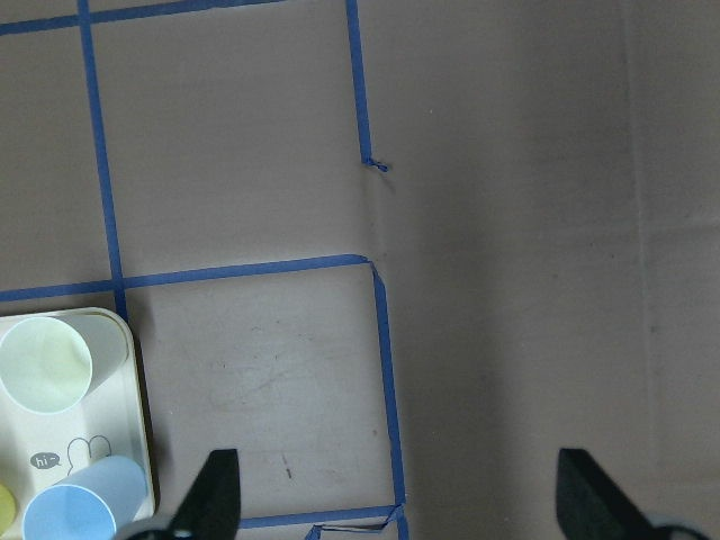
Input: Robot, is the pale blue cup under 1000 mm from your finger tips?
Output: yes
